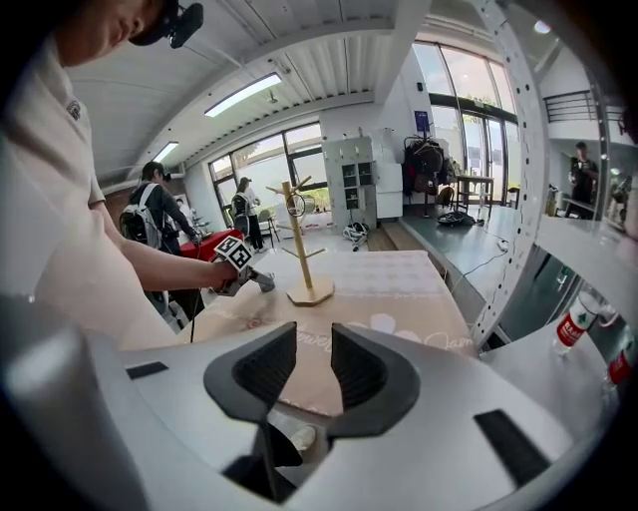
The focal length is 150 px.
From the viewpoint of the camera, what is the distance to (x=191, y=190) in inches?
147.24

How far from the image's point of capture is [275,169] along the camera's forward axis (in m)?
3.494

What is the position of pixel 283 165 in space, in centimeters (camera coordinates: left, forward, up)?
(83.7, 342.5, 216.5)

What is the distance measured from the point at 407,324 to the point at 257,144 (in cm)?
459.2

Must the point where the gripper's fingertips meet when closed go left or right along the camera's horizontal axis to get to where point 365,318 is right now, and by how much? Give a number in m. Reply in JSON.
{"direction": "right", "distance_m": 0.127}

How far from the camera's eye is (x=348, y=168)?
103.75 inches

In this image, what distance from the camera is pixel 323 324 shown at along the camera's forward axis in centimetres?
35.7

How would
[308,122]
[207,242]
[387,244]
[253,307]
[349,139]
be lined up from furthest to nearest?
[308,122] → [349,139] → [387,244] → [207,242] → [253,307]

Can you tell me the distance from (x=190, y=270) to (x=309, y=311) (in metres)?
0.330

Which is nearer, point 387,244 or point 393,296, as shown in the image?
point 393,296

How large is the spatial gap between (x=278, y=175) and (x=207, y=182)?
221.6 centimetres

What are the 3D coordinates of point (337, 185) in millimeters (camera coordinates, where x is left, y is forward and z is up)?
(-398, 2804, 1309)

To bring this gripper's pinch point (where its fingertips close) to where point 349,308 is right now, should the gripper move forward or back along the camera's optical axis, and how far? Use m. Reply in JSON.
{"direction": "forward", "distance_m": 0.282}

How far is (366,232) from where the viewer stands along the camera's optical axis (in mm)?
2631

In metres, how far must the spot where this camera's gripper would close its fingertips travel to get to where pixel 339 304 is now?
0.326

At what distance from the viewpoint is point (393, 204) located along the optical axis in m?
2.642

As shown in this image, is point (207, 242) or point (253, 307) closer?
point (253, 307)

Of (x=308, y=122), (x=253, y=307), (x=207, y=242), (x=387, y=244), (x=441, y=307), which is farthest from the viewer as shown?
(x=308, y=122)

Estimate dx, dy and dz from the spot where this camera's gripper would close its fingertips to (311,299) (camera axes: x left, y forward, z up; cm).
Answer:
(1.0, 32.7, -8.9)

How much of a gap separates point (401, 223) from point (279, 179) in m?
3.013

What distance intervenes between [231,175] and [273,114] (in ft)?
6.630

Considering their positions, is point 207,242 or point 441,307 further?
point 207,242

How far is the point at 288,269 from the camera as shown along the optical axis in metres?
0.642

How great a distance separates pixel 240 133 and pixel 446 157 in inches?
183.90

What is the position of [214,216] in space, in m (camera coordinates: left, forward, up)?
(3.070, 3.967, 1.073)

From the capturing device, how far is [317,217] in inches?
134.07

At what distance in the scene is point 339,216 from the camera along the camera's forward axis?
3.034m
